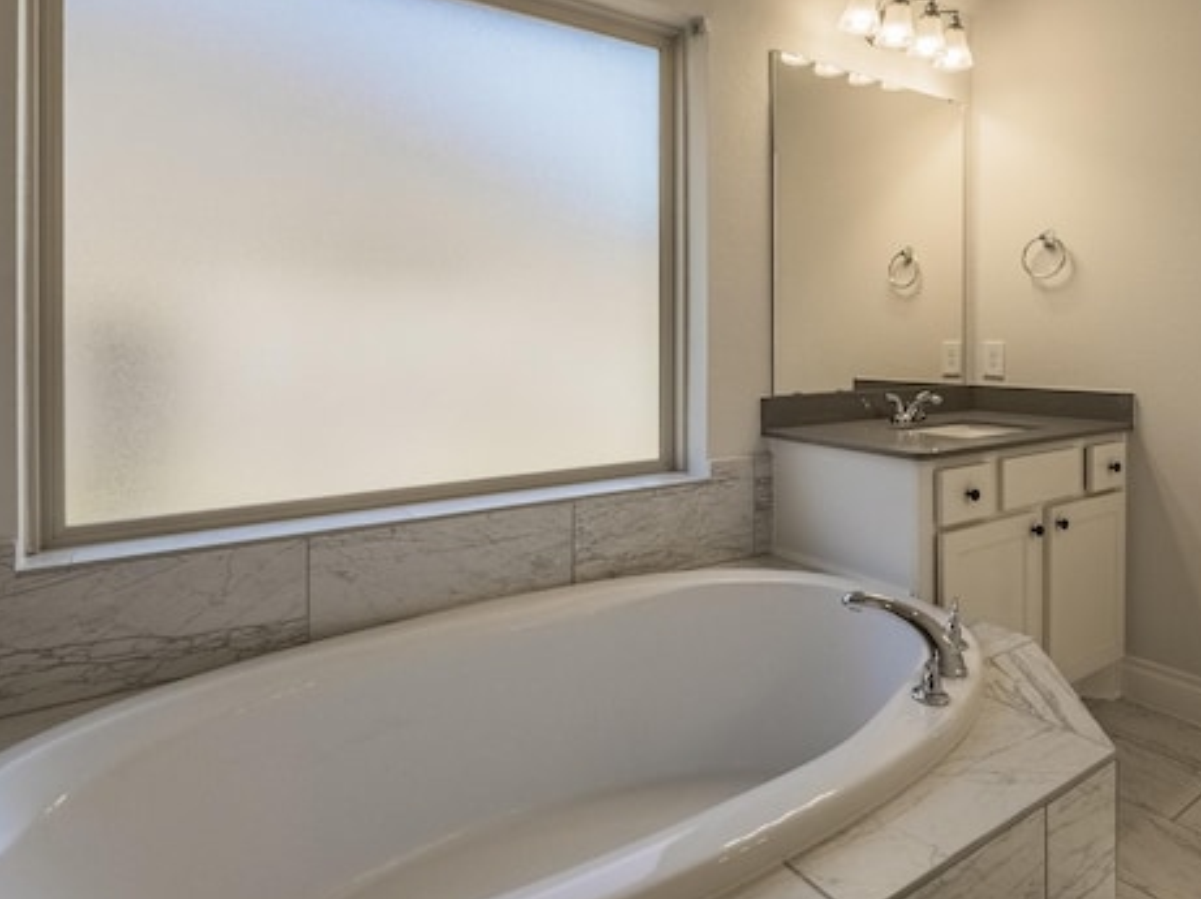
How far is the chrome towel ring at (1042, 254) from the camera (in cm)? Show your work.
Edge pixels: (1046, 230), (1046, 285)
True size ~ 18.0 cm
Size in the image = 285 - 230 = 55 px
Focal length ~ 760 px
Depth = focal length * true size / size in the image = 760 * 18.0 / 55 = 248.7 cm
